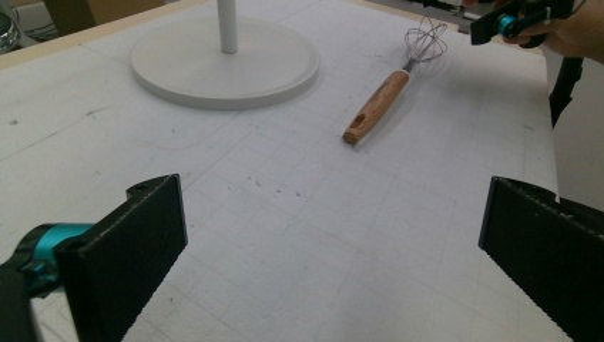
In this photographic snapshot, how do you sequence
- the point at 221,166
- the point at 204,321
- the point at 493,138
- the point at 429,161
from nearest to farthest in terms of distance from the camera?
the point at 204,321 < the point at 221,166 < the point at 429,161 < the point at 493,138

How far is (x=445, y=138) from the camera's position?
299 mm

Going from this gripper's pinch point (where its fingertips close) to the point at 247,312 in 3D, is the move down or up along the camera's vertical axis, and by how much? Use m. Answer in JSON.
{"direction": "down", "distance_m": 0.069}

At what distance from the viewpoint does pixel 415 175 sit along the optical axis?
25.7 centimetres

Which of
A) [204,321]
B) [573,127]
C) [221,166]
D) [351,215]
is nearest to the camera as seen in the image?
[204,321]

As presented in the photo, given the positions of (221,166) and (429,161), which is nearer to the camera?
(221,166)

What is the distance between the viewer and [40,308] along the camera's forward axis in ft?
0.510

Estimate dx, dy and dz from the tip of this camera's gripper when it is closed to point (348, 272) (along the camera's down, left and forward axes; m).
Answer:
(0.055, -0.019, 0.075)

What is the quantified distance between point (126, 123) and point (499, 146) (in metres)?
0.348

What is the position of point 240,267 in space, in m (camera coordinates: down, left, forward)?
(0.057, 0.037, 0.184)

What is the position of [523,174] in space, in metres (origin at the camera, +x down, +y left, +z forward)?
(0.003, -0.196, 0.272)

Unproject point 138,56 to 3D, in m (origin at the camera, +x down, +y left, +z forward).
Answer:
(-0.124, 0.175, 0.330)

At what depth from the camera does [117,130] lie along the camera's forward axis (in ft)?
0.851

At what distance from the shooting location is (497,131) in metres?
0.318

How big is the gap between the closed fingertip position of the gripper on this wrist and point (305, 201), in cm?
11.4

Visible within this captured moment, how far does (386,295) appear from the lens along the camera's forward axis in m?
0.181

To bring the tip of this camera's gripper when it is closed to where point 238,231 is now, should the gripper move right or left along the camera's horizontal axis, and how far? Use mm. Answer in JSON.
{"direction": "left", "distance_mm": 51}

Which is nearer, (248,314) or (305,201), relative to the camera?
(248,314)

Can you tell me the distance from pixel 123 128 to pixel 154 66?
0.305 ft

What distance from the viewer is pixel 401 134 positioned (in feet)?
0.972

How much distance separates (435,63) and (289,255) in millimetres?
360

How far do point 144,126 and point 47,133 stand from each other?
73mm

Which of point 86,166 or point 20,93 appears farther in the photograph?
point 20,93

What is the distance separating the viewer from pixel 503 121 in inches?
13.09

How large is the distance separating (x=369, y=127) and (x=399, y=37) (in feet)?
0.901

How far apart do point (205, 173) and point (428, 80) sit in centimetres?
29.8

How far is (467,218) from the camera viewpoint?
22.9 centimetres
